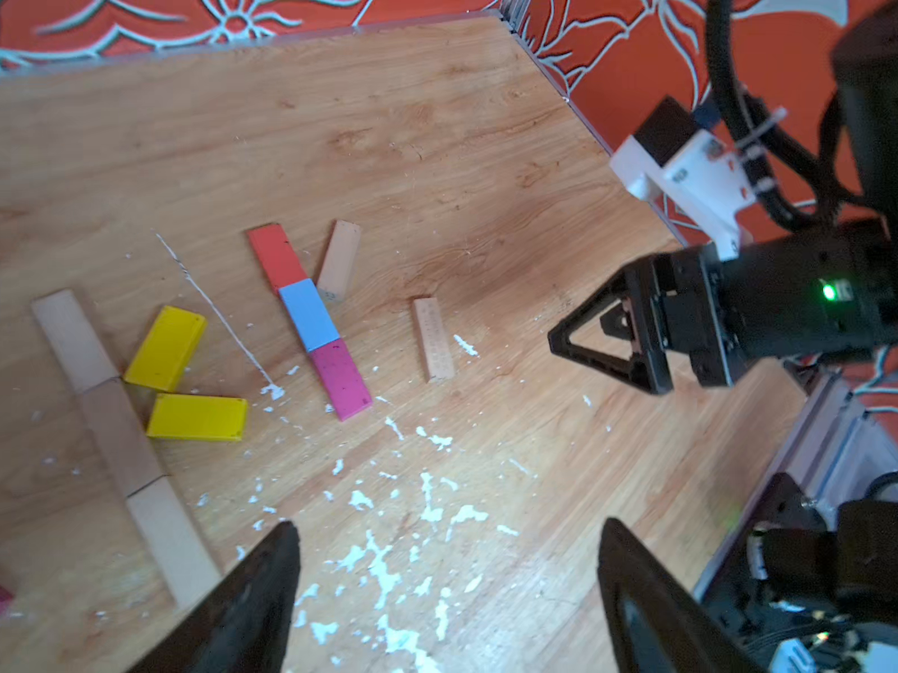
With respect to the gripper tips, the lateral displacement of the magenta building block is 9.0 centimetres to the left.
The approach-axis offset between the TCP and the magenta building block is 19.7 centimetres.
